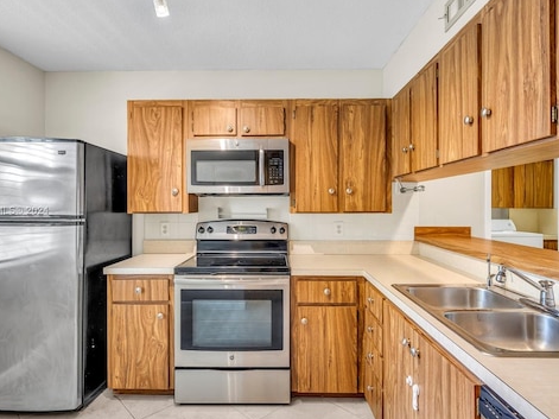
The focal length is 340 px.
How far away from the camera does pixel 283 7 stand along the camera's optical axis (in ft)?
6.62

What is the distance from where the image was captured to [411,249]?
9.32ft

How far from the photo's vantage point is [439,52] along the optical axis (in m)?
1.79

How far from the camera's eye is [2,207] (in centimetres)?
208

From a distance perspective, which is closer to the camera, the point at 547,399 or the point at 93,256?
the point at 547,399

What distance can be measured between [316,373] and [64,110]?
297 centimetres

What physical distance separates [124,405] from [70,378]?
0.39 m

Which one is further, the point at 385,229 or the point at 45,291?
the point at 385,229

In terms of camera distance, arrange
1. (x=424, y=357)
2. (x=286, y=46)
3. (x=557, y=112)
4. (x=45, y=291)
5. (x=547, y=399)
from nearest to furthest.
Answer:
(x=547, y=399) → (x=557, y=112) → (x=424, y=357) → (x=45, y=291) → (x=286, y=46)

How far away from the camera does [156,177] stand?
258cm

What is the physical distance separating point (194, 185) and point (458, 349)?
1.97 meters

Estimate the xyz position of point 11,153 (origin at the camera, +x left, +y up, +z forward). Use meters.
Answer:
(1.67, 0.35, 2.08)

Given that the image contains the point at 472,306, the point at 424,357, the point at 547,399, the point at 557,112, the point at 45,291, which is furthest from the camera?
the point at 45,291

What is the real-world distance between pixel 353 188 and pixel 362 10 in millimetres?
1171

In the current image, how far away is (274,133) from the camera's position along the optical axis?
2579 millimetres

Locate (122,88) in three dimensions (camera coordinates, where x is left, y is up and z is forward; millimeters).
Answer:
(1369, 1057, 2935)

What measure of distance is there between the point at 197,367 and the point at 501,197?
2.25 metres

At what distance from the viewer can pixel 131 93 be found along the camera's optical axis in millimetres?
2930

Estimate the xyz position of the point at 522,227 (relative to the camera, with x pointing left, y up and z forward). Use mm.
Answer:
(-1479, -109, 2059)

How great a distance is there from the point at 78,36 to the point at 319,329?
260 centimetres

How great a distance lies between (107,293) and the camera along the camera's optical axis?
230 cm

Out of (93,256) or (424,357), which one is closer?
(424,357)

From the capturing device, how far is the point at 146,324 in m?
2.27
